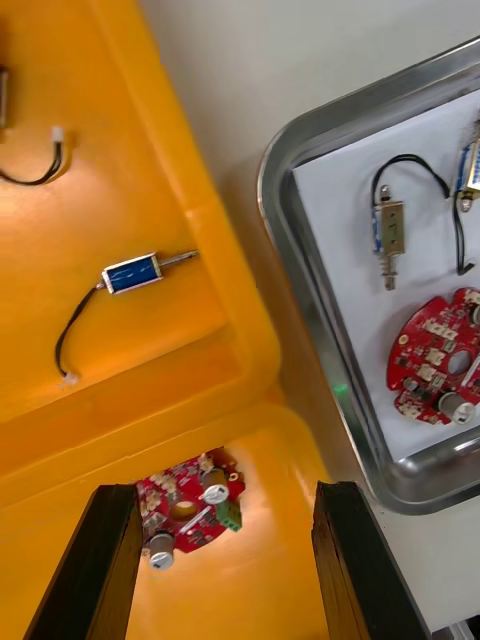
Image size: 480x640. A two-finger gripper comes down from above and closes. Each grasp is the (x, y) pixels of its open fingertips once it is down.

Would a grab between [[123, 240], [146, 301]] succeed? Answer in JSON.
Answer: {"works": true}

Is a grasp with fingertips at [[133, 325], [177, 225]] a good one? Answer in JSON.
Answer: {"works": false, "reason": "blocked"}

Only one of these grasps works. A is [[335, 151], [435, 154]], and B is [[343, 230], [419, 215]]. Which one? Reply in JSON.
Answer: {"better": "B", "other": "slips"}

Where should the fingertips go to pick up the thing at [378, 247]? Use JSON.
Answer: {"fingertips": [[349, 220], [414, 226]]}

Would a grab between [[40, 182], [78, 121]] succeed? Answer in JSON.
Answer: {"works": false, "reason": "slips"}

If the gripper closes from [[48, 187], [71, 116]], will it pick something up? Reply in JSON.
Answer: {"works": false, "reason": "slips"}

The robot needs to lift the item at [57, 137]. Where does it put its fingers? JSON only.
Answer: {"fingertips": [[34, 142], [85, 164]]}

